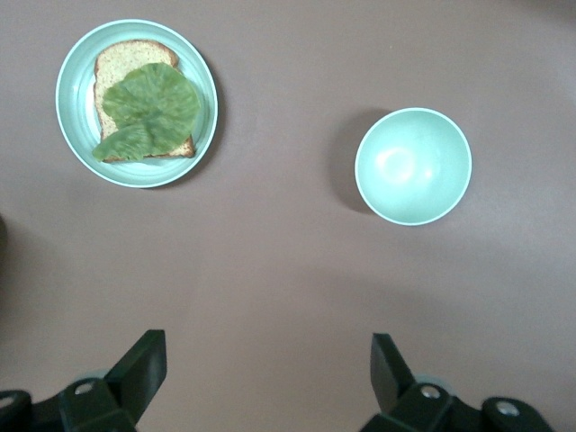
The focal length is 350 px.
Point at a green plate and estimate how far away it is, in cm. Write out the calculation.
Location: (78, 121)
Endpoints: (136, 20), (136, 186)
Span in the image = 186 - 20 = 166 px
Physical span ~ 19.8 cm
Distance = focal length * physical span / span in the image = 350 * 19.8 / 166 = 41.7 cm
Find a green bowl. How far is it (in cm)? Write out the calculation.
Location: (412, 157)
Endpoints: (413, 108), (413, 225)
Span in the image = 225 - 108 = 117 px
Physical span ~ 13.6 cm
Distance = focal length * physical span / span in the image = 350 * 13.6 / 117 = 40.7 cm
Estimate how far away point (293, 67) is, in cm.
43.8
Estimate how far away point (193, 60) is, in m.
0.42
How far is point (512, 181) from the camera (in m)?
0.46
